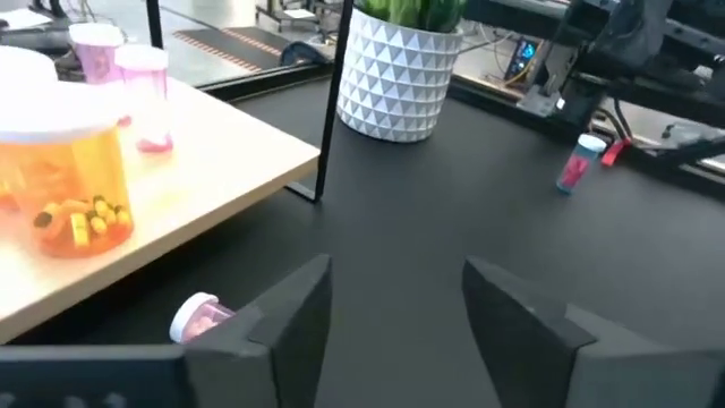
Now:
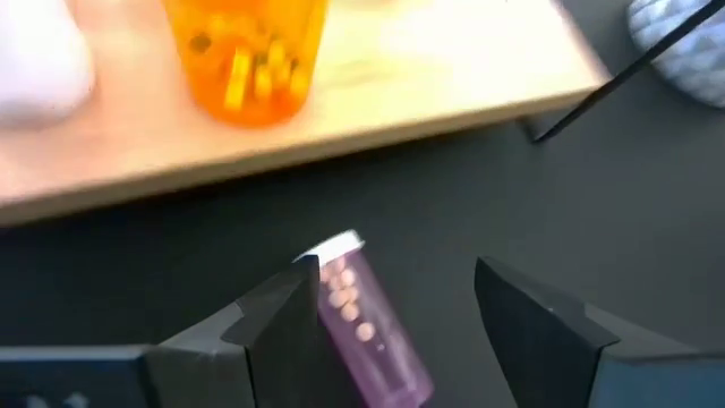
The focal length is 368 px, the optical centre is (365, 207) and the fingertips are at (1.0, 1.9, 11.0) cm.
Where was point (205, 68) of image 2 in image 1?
[52, 234]
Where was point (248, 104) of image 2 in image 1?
[93, 240]
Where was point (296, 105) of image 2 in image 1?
[128, 229]
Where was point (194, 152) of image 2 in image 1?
[65, 279]
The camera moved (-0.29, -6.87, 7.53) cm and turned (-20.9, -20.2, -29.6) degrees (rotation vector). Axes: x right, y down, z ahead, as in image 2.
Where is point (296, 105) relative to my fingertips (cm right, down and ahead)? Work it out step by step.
Match in image 1: (128, 229)
Lens distortion: small
Without the rotation = (128, 229) rotated by (20.9, 20.2, 29.6) degrees = (318, 17)
Parallax in y = 17 − 105 = -88 px
Pixels from centre = 17 − 207 = -190 px
Depth = (focal length × move down − pixels from centre × move ahead) / parallax = (368 × (-6.87) − (-190) × 7.53) / (-88) = (-2528.16 − (-1430.7)) / (-88) = -1097.46 / (-88) = 12.5 cm
Right of the camera = (x − centre x) × depth / focal length = (296 − 365) × 12.5 / 368 = -2.3 cm
Down from the camera = (y − centre y) × depth / focal length = (105 − 207) × 12.5 / 368 = -3.5 cm
Offset = (right, down, depth) − fingertips = (-2.3, -3.5, 12.5) − (1.0, 1.9, 11.0) = (-3.3, -5.4, 1.5) cm
Would closing now pinch that exact spot? no
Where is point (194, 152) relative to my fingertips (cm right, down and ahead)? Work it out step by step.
Match in image 1: (65, 279)
Lens distortion: small
Without the rotation = (65, 279) rotated by (20.9, 20.2, 29.6) degrees = (259, 39)
Parallax in y = 39 − 152 = -113 px
Pixels from centre = 39 − 207 = -168 px
Depth = (focal length × move down − pixels from centre × move ahead) / parallax = (368 × (-6.87) − (-168) × 7.53) / (-113) = (-2528.16 − (-1265.04)) / (-113) = -1263.12 / (-113) = 11.2 cm
Right of the camera = (x − centre x) × depth / focal length = (194 − 365) × 11.2 / 368 = -5.2 cm
Down from the camera = (y − centre y) × depth / focal length = (152 − 207) × 11.2 / 368 = -1.7 cm
Offset = (right, down, depth) − fingertips = (-5.2, -1.7, 11.2) − (1.0, 1.9, 11.0) = (-6.2, -3.6, 0.2) cm
Would closing now pinch that exact spot? no
